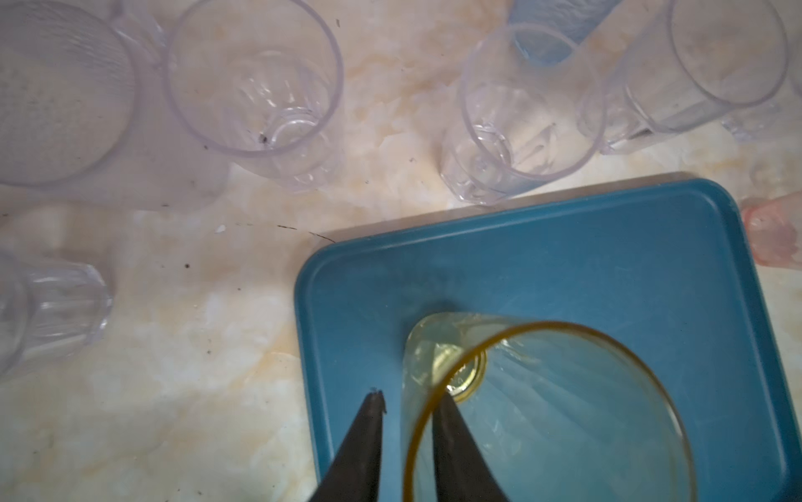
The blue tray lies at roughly 24 cm from the camera.
